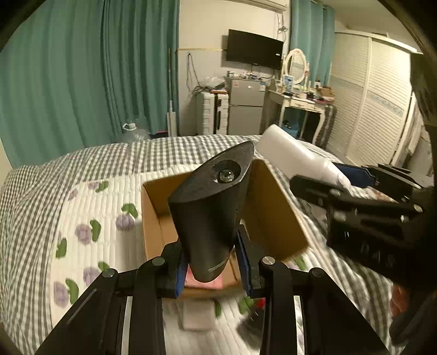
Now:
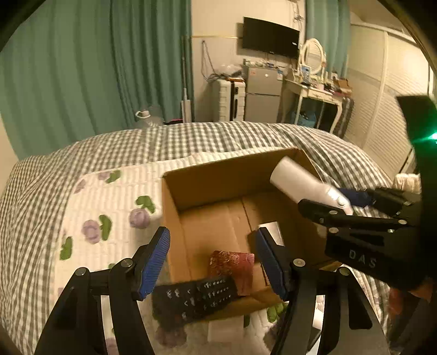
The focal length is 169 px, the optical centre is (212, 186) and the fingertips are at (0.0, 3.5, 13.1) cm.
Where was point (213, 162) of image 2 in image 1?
[188, 172]
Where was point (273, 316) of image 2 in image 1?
[244, 309]
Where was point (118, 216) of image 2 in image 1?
[106, 220]
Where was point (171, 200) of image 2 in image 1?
[151, 205]
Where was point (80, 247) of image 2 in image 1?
[74, 247]
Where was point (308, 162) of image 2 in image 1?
[268, 173]
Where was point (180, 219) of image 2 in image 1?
[159, 221]
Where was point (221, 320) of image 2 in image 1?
[190, 304]
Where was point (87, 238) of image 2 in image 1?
[80, 240]
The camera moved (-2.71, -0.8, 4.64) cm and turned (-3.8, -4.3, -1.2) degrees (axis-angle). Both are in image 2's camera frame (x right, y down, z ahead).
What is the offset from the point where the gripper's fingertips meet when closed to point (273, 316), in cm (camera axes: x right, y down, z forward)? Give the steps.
Match in image 1: (244, 309)
Lens distortion: too large to triangulate
Estimated depth ≈ 19.0 cm
Right of the camera ≈ 9.5 cm
Down from the camera ≈ 20.2 cm
Offset = (right, down, depth) - fingertips = (9.5, 20.2, 19.0) - (0.0, 3.5, 13.1) = (9.5, 16.7, 5.9) cm
If I closed now, would that point be between the fingertips? no
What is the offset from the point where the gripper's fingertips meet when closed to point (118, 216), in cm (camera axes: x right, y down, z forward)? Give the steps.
Match in image 1: (106, 220)
Lens distortion: too large to triangulate
Estimated depth ≈ 28.1 cm
Right of the camera ≈ -17.8 cm
Down from the camera ≈ 5.6 cm
Offset = (right, down, depth) - fingertips = (-17.8, 5.6, 28.1) - (0.0, 3.5, 13.1) = (-17.8, 2.1, 15.0) cm
If I closed now, would that point be between the fingertips? no
